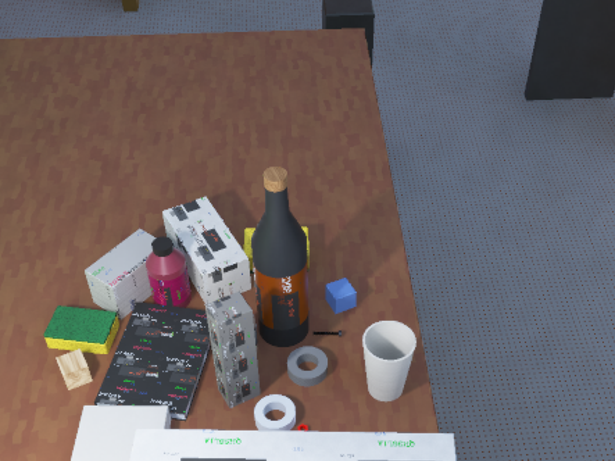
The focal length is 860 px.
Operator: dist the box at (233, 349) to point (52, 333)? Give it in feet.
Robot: ~1.0 feet
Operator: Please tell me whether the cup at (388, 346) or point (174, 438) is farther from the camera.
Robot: the cup at (388, 346)
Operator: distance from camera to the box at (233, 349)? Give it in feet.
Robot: ~3.7 feet
